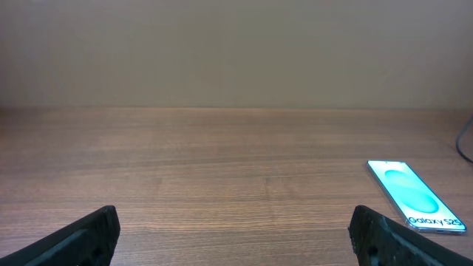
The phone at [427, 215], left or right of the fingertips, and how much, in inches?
right 10.2 in
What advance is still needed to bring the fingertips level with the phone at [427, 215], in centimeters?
16.9 cm
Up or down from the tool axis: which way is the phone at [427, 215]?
down
